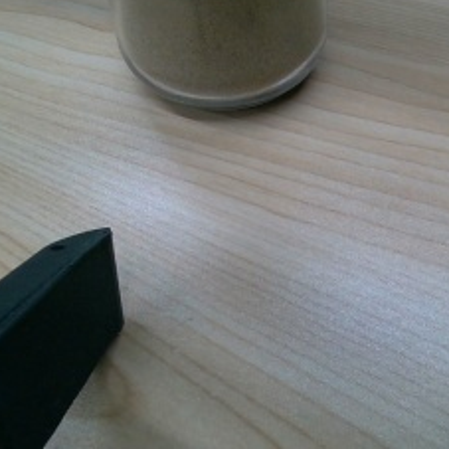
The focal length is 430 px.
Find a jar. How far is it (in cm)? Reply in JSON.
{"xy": [220, 34], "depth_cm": 13.2}
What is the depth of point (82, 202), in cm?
12.9
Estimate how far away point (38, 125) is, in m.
0.150
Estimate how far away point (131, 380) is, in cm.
9.8
